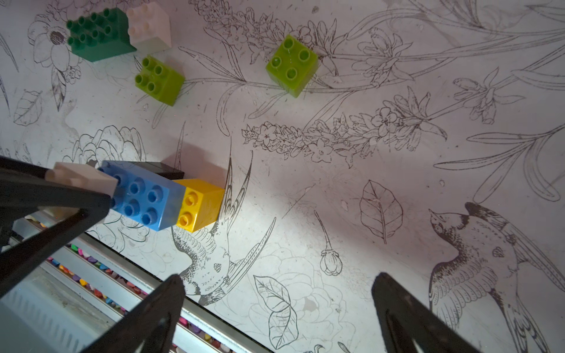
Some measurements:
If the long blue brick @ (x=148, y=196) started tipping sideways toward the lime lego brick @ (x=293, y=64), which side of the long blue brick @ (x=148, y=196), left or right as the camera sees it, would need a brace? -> Right.
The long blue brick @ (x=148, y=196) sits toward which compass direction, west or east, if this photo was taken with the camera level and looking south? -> East.
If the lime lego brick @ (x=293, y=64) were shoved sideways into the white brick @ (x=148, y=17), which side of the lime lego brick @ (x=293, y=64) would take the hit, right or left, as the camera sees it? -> Left.
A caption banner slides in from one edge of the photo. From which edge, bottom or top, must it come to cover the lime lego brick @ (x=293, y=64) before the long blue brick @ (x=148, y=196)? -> Top.
